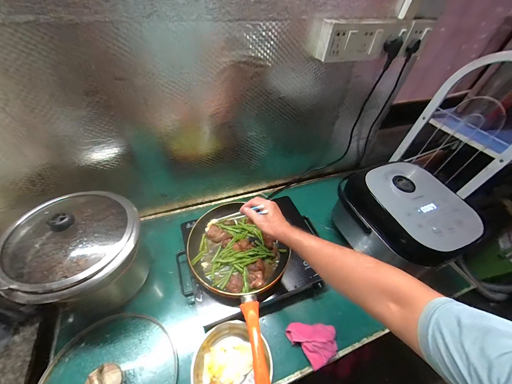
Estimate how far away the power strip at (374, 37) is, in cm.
60.7
